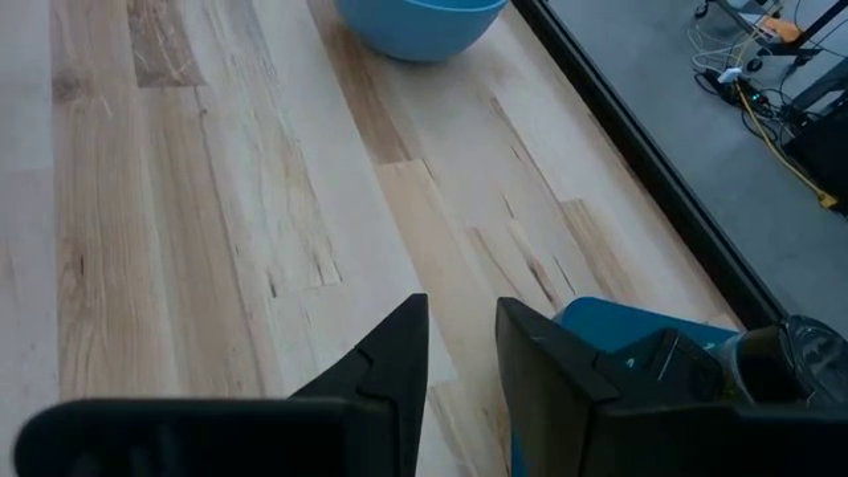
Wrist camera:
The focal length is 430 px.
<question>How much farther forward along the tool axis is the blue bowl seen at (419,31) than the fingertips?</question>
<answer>Something like 24.5 cm.</answer>
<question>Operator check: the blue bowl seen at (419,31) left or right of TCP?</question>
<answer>Going by the photo, left.</answer>
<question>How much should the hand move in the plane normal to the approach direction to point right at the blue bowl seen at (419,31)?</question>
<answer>Shift 1.5 cm to the left and 8.9 cm up.</answer>
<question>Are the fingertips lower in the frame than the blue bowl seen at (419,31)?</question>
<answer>Yes.</answer>
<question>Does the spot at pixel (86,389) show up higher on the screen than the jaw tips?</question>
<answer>No.</answer>
